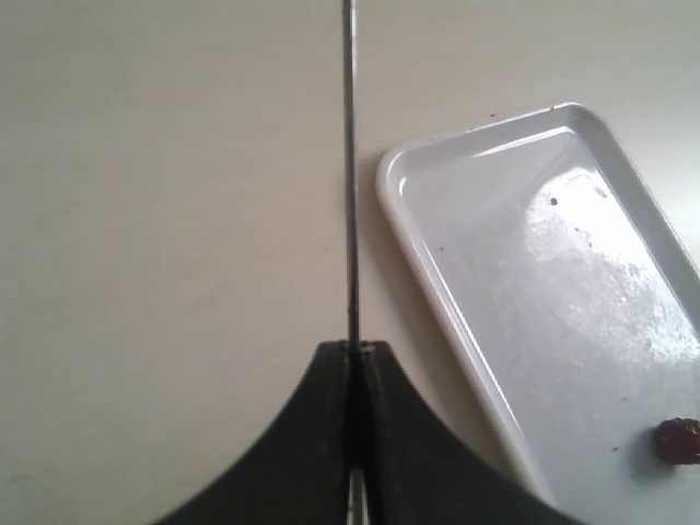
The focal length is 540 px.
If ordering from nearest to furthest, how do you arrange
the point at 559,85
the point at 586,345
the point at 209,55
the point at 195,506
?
the point at 195,506 < the point at 209,55 < the point at 586,345 < the point at 559,85

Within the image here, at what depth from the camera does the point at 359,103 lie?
0.30 metres

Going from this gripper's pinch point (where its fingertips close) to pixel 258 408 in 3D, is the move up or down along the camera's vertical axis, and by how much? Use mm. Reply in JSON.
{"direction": "down", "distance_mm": 37}

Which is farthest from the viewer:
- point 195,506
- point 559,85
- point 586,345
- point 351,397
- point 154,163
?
point 559,85

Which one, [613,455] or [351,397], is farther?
[613,455]

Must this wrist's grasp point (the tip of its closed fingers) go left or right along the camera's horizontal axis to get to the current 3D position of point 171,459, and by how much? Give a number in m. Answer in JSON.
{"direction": "left", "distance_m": 0.067}

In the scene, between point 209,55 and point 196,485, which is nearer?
point 196,485

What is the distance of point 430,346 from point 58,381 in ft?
0.52

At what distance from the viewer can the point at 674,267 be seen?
34.6cm

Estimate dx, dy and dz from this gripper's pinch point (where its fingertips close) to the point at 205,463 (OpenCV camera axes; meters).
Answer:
(-0.055, 0.053, 0.084)

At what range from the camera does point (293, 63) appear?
0.948 feet

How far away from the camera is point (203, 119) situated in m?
0.26

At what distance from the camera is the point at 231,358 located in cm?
22.1

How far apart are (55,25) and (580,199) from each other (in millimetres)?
300

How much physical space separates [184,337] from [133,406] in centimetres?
3.1

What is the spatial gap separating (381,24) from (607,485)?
0.916 ft

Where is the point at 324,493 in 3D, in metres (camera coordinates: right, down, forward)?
(-0.003, 0.030, 0.064)

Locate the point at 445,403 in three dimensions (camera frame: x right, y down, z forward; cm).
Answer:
(4.5, 7.7, 25.1)

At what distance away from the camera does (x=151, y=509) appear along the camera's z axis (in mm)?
192

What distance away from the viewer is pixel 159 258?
0.22 metres

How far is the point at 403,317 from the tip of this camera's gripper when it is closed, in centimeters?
14.1

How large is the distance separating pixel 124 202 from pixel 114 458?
10.0cm

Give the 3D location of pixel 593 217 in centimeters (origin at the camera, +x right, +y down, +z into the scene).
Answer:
(15.2, -1.3, 33.6)

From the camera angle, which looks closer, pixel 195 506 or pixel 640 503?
pixel 195 506

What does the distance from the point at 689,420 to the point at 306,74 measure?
0.27 meters

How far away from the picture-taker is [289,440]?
0.08 metres

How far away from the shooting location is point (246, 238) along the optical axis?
242mm
